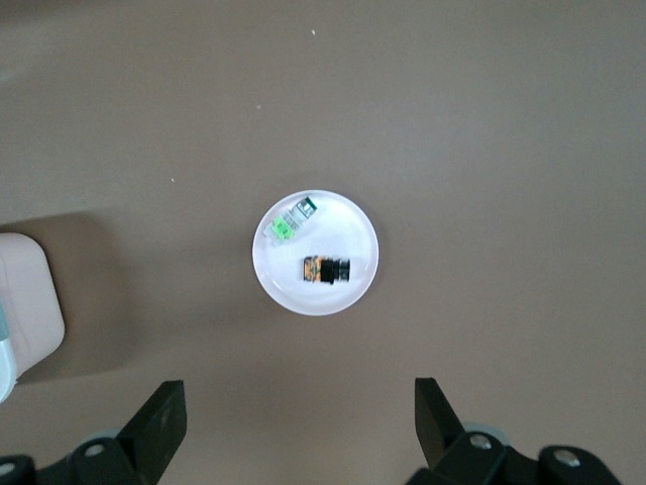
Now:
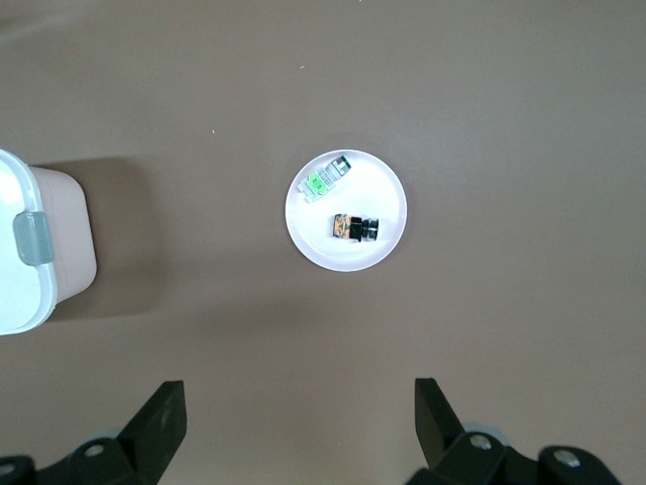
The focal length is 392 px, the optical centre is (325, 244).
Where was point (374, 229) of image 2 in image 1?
[346, 270]
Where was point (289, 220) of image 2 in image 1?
[257, 267]
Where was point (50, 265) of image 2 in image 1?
[6, 342]
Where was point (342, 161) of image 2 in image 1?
[307, 203]
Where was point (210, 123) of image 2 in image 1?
[168, 171]
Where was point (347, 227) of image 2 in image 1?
[318, 271]
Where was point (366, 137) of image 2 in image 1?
[331, 175]
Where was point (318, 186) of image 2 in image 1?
[284, 231]
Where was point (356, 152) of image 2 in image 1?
[321, 192]
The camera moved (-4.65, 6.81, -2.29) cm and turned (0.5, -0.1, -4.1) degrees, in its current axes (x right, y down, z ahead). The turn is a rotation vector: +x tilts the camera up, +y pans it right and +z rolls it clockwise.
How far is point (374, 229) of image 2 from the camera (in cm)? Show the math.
Same point in image 1: (346, 270)
Lens distortion: small
With the camera's turn undone = (346, 270) rotated by (-0.5, 0.1, 4.1) degrees = (345, 275)
Disparity in y = 275 - 229 = 46 px
Pixels from centre = 275 - 244 = 31 px
Depth = (focal length · move down - pixels from centre · move ahead) / disparity = (392 · 6.81 - 31 · (-2.29)) / 46 = (2669.52 - (-70.99)) / 46 = 2740.51 / 46 = 59.6 cm
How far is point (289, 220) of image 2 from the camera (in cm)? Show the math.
Same point in image 1: (257, 267)
Lens distortion: small
With the camera's turn undone = (257, 267) rotated by (-0.5, 0.1, 4.1) degrees = (256, 266)
Disparity in y = 266 - 220 = 46 px
Pixels from centre = 266 - 244 = 22 px
Depth = (focal length · move down - pixels from centre · move ahead) / disparity = (392 · 6.81 - 22 · (-2.29)) / 46 = (2669.52 - (-50.38)) / 46 = 2719.9 / 46 = 59.1 cm
